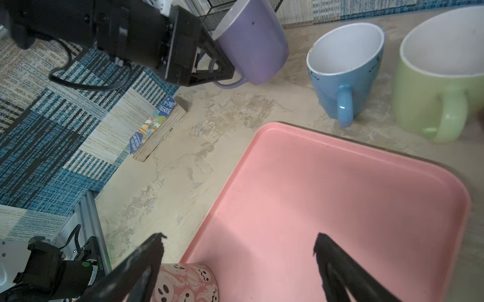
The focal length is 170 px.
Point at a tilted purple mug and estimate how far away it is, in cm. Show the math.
Position in the image: (253, 44)
Endpoints: (228, 58), (278, 21)
Size in pixels = √((278 − 228)² + (58 − 21)²) = 62 px
True size ≈ 7.7 cm
Depth = focal length × true size ÷ size in pixels = 170 × 7.7 ÷ 62 = 21.1 cm
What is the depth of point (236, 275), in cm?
24.3
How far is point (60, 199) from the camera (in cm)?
55.8
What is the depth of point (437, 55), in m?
0.187
